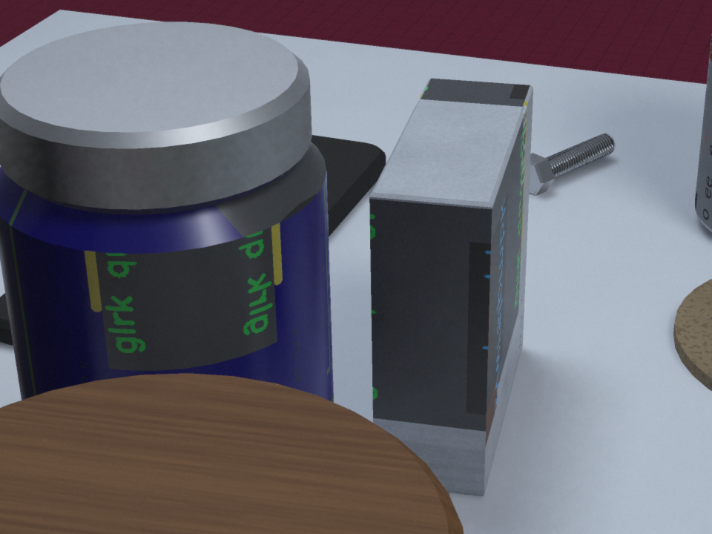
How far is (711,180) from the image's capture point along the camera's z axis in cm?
48.8

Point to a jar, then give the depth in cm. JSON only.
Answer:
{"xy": [164, 210], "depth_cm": 25.0}

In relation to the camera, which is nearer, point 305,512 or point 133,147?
point 305,512

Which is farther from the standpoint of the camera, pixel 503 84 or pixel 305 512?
pixel 503 84

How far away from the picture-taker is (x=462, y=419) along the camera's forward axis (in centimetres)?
36.9

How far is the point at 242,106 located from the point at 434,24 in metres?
2.349

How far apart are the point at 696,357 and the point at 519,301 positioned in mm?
54

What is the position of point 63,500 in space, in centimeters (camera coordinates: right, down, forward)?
(-3.5, 2.8, 18.1)

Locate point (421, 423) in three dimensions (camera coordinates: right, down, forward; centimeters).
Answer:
(1.6, 3.9, 37.2)

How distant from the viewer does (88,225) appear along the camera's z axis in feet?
0.829

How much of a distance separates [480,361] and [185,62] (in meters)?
0.123

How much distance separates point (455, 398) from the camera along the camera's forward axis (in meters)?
0.367

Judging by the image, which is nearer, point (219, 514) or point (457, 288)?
point (219, 514)

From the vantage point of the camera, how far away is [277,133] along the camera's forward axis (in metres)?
0.255

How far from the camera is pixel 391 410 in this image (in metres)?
0.373

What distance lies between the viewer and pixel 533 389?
42.2 cm

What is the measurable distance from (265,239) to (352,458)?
3.05 inches

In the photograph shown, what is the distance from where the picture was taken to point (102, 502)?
18.1 cm
